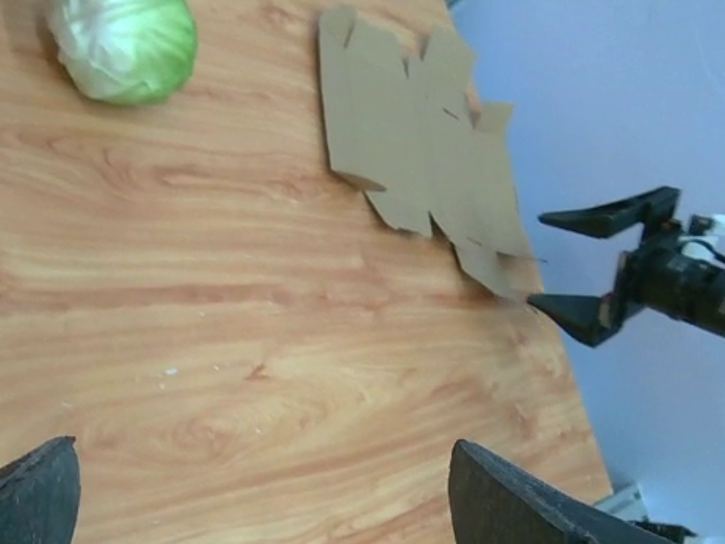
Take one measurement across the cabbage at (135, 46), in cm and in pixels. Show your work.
Physical size ≈ 8.9 cm
Edge pixels: (58, 46), (196, 46)
Size in the image = 196 - 58 = 138 px
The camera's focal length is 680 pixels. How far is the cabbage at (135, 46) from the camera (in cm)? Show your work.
Distance from the camera = focal length · physical size / size in the image = 680 · 8.9 / 138 = 43.9 cm
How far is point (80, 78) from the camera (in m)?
0.44
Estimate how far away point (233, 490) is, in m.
0.46
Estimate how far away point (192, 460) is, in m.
0.44
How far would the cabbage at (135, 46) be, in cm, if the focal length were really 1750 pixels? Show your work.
Distance from the camera = focal length · physical size / size in the image = 1750 · 8.9 / 138 = 112.9 cm
